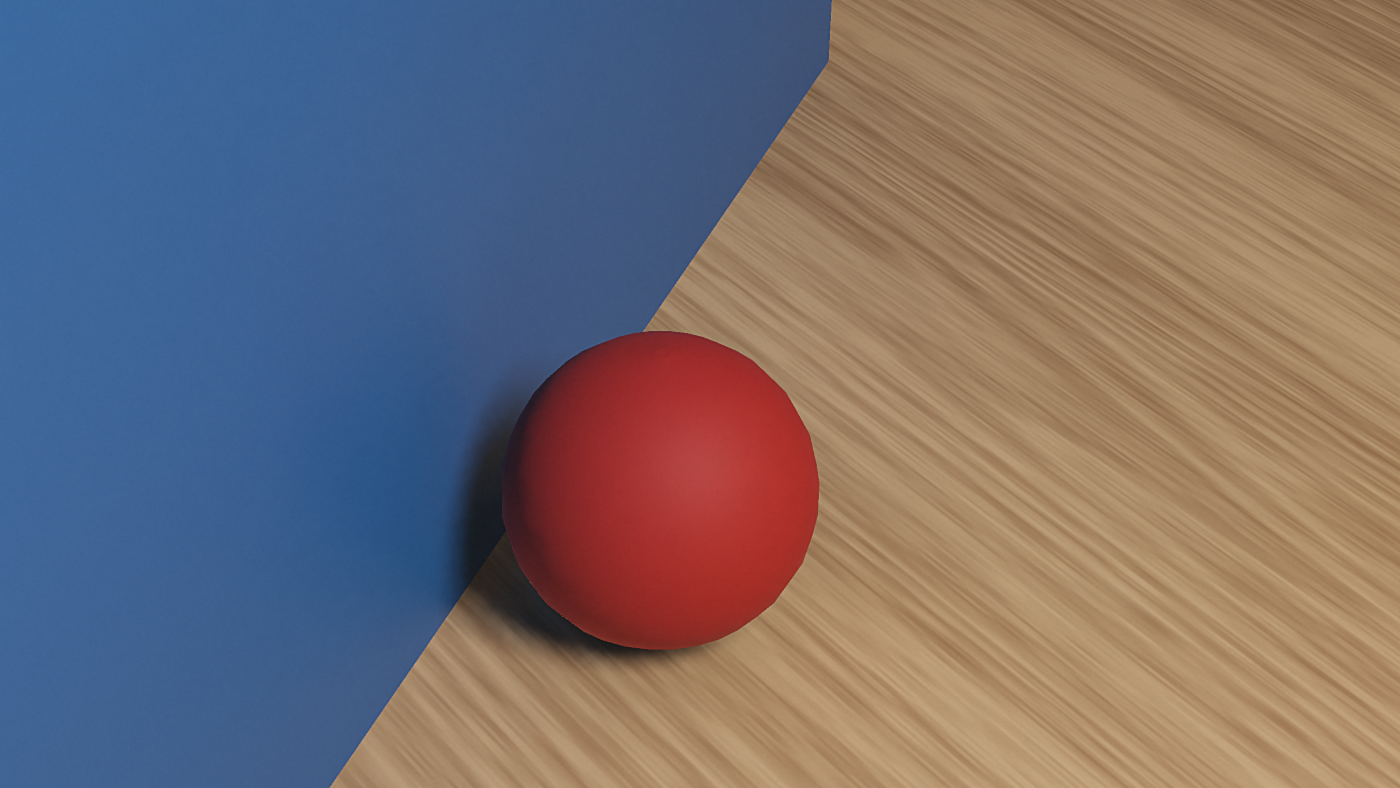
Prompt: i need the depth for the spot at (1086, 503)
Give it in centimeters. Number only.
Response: 51.7

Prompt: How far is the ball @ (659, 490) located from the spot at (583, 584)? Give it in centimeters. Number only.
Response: 2.0

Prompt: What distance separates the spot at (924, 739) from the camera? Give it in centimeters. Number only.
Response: 46.1

